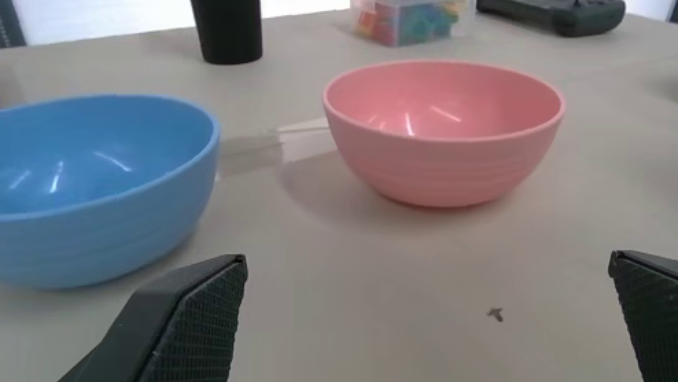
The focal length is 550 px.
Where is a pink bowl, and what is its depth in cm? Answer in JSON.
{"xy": [424, 144], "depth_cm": 25.8}
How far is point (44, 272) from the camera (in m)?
0.22
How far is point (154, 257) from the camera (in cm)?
25.3
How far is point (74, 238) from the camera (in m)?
0.21
